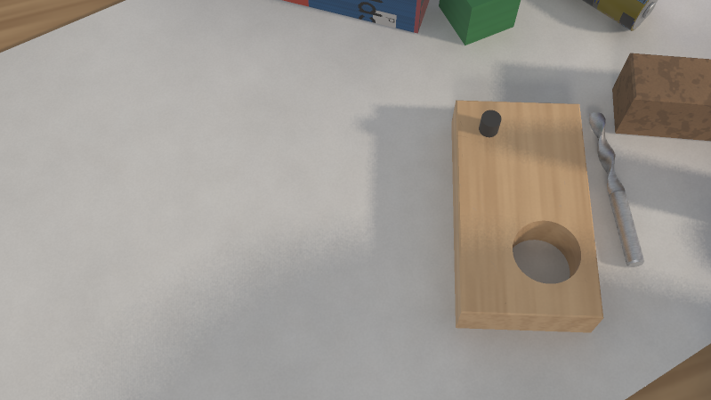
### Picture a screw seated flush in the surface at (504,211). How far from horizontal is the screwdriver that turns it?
90 degrees.

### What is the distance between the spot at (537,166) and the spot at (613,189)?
0.03 m.

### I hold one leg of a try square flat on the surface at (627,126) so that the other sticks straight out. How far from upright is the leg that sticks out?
90 degrees.

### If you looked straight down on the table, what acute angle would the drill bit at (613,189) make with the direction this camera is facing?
4 degrees.

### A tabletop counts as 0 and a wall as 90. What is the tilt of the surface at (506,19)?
90 degrees.

